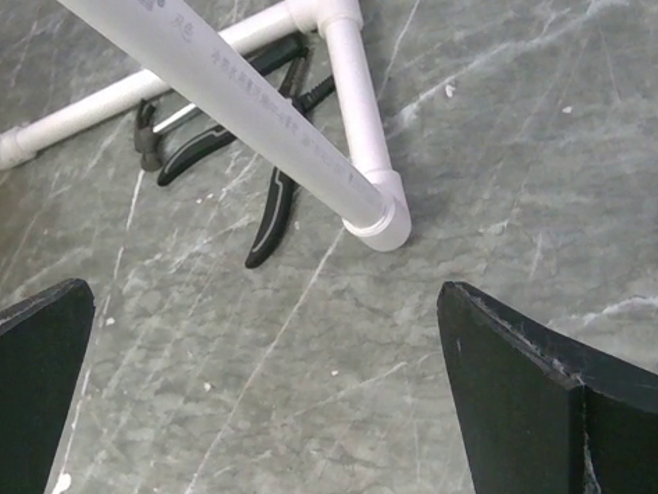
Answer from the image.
- farther from camera: the pipe at (146, 11) or the spot at (610, 441)? Answer in a sentence.
- Comparing the spot at (610, 441) and the pipe at (146, 11), the more distant object is the pipe at (146, 11).
- For my depth test, please say which of the spot at (507, 208) and the spot at (163, 395) is the farther object. Answer in a sentence.
- Of the spot at (507, 208) and the spot at (163, 395), the one with the larger depth is the spot at (163, 395).
- Is the spot at (317, 256) less than 90 cm away from where the picture was taken?
- Yes.
- How long would a straight line from the pipe at (146, 11) to the spot at (54, 258) be? Answer in a sentence.
- A straight line from the pipe at (146, 11) to the spot at (54, 258) would be 40.9 cm long.
- the spot at (220, 330) vs the spot at (54, 258), which is further away
Answer in a sentence.
- Of the two, the spot at (220, 330) and the spot at (54, 258), the farther is the spot at (54, 258).
- Could you estimate how far the spot at (456, 240) is from the camera? Answer in a sentence.
- The distance between the camera and the spot at (456, 240) comes out to 38.4 cm.
- How far does the spot at (610, 441) sit from the spot at (220, 330)? Answer in a sentence.
- As the crow flies, the spot at (220, 330) to the spot at (610, 441) is 38.1 cm.
